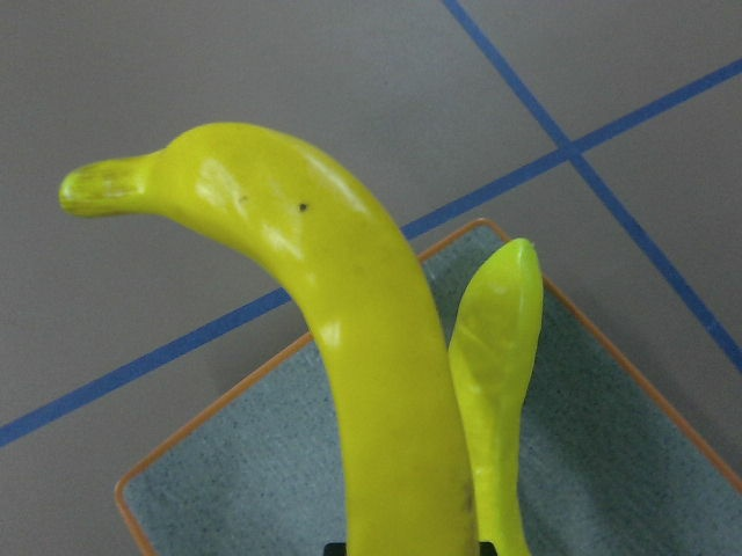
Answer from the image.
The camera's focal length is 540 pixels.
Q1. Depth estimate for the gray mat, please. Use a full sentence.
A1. The gray mat sits 23.7 cm from the camera.

